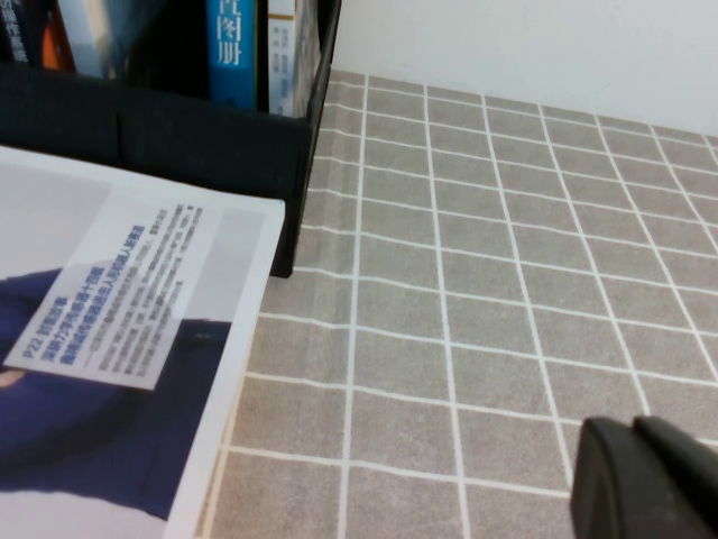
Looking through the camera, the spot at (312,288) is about 14.3 in away.
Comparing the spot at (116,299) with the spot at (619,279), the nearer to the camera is the spot at (116,299).
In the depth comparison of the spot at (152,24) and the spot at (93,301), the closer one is the spot at (93,301).
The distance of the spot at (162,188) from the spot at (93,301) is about 3.0 in.
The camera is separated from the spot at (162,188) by 12.6 in.
